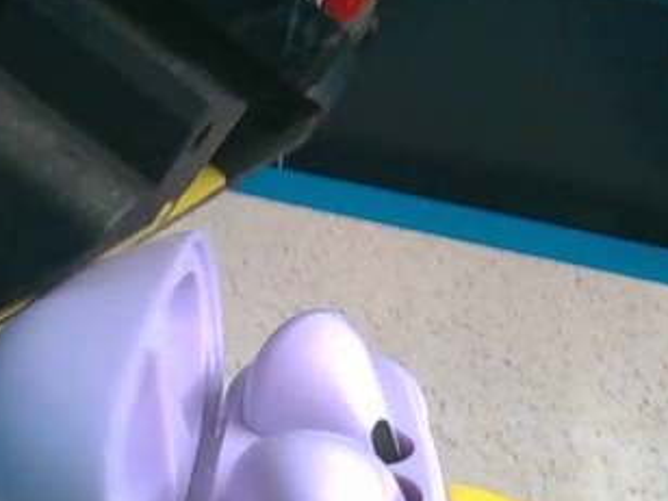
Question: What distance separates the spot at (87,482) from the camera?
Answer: around 5.3 cm

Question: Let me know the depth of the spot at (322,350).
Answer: around 7.4 cm

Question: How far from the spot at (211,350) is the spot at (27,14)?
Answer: around 3.7 cm

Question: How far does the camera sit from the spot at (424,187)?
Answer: around 65.2 cm

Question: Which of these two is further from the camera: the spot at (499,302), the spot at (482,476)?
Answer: the spot at (499,302)

